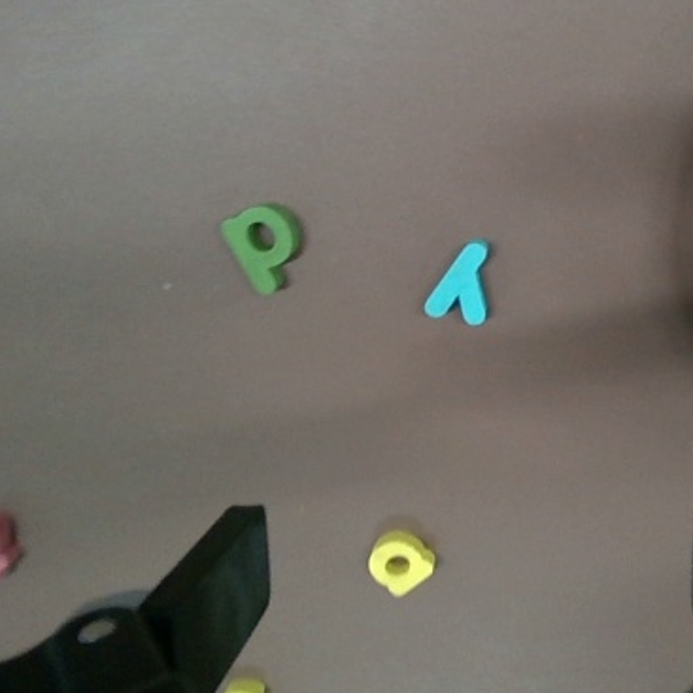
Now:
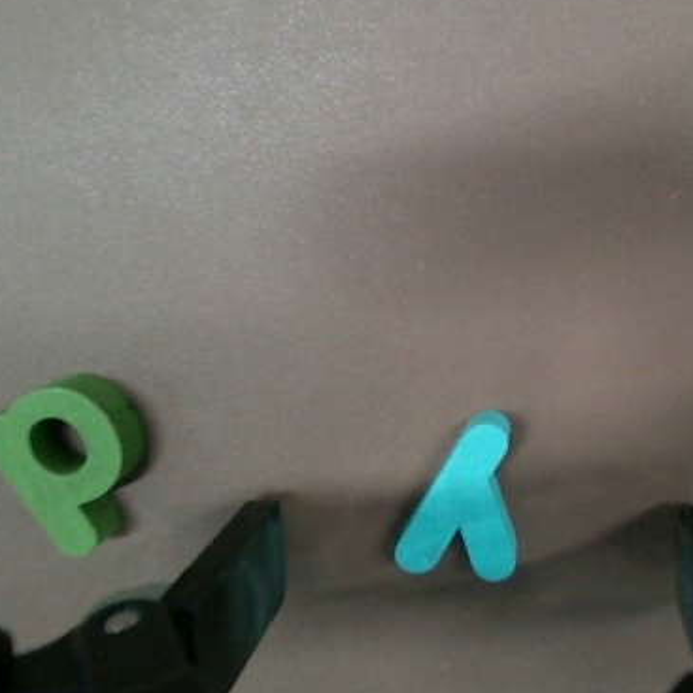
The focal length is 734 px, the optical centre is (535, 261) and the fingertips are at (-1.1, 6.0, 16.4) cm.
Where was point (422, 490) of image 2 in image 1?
[441, 274]
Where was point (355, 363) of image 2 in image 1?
[412, 207]
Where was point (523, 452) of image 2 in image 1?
[494, 261]
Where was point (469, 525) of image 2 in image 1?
[463, 295]
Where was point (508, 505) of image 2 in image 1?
[484, 287]
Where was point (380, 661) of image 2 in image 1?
[412, 363]
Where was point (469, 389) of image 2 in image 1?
[469, 226]
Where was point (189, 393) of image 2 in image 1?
[326, 216]
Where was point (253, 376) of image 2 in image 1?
[359, 210]
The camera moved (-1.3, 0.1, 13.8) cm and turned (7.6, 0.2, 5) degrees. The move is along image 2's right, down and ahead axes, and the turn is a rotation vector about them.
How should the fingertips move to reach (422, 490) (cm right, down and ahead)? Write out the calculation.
In image 1: (441, 274)
Lens distortion: small
Without the rotation = (441, 274) rotated by (-7.6, -0.2, -5) degrees = (443, 381)
Shift in y = 381 - 490 = -109 px
Pixels from centre = 381 - 261 = 120 px
Depth = (focal length * move down - pixels from centre * move ahead) / shift = (734 * 0.1 - 120 * 13.8) / (-109) = (73.4 - 1656) / (-109) = -1582.6 / (-109) = 14.5 cm
Right of the camera = (x - centre x) * depth / focal length = (422 - 535) * 14.5 / 734 = -2.2 cm
Down from the camera = (y - centre y) * depth / focal length = (490 - 261) * 14.5 / 734 = 4.5 cm
From the fingertips = (right, down, depth) - fingertips = (-2.2, 4.5, 14.5) - (-1.1, 6.0, 16.4) = (-1.1, -1.5, -1.9) cm
Between the fingers? maybe
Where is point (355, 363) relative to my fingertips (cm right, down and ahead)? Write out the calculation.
In image 1: (412, 207)
Lens distortion: small
Without the rotation = (412, 207) rotated by (-7.6, -0.2, -5) degrees = (409, 315)
Shift in x = 409 - 355 = 54 px
Pixels from centre = 409 - 535 = -126 px
Depth = (focal length * move right - pixels from centre * move ahead) / shift = (734 * (-1.3) - (-126) * 13.8) / 54 = (-954.2 - (-1738.8)) / 54 = 784.6 / 54 = 14.5 cm
Right of the camera = (x - centre x) * depth / focal length = (355 - 535) * 14.5 / 734 = -3.6 cm
Down from the camera = (y - centre y) * depth / focal length = (363 - 261) * 14.5 / 734 = 2.0 cm
From the fingertips = (right, down, depth) - fingertips = (-3.6, 2.0, 14.5) - (-1.1, 6.0, 16.4) = (-2.5, -4.0, -1.9) cm
Between the fingers? no
